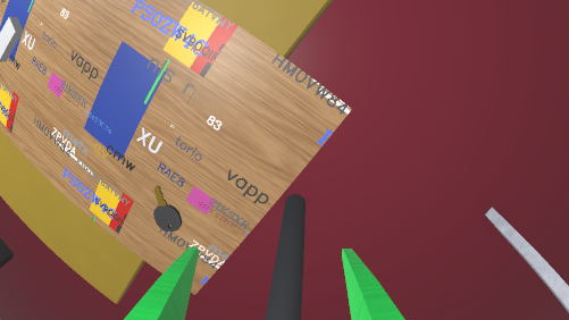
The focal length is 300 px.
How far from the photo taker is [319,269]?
1.409 m

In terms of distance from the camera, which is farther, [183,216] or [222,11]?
[183,216]

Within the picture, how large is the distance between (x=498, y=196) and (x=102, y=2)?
162.9 centimetres

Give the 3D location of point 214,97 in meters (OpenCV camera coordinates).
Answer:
(-0.055, -0.049, 0.224)

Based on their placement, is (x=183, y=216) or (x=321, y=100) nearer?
(x=321, y=100)

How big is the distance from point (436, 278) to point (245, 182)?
5.143ft

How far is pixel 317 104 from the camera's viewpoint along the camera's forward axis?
0.220 meters

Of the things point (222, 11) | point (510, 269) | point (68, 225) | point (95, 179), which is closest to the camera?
point (222, 11)

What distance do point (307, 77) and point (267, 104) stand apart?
3.7 cm

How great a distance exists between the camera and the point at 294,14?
20.0cm

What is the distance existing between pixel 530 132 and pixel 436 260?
813 millimetres

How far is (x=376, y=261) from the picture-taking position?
1373 mm

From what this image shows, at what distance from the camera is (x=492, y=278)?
1379 mm

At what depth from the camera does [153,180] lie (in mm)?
252

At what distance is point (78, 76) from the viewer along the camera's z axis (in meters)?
0.225

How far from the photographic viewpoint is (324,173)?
4.086 ft

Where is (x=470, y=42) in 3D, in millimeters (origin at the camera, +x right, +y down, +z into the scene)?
(788, -490, 1015)
